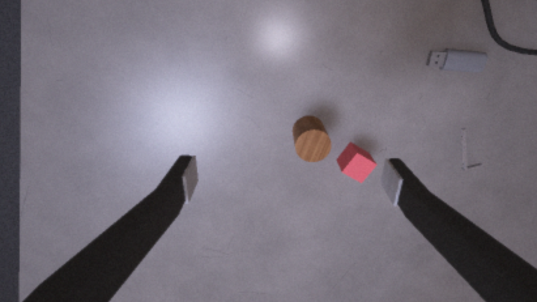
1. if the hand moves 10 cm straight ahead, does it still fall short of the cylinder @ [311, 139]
No
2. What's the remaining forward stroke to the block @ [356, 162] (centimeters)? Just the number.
7.4
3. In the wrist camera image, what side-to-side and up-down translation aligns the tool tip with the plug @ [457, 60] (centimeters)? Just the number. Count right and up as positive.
13.8, 4.2
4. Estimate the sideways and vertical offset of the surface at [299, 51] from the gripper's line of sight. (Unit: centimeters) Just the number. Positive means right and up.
1.2, 4.9
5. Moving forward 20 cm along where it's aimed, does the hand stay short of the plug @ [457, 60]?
No
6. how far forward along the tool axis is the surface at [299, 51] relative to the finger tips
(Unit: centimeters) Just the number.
9.8
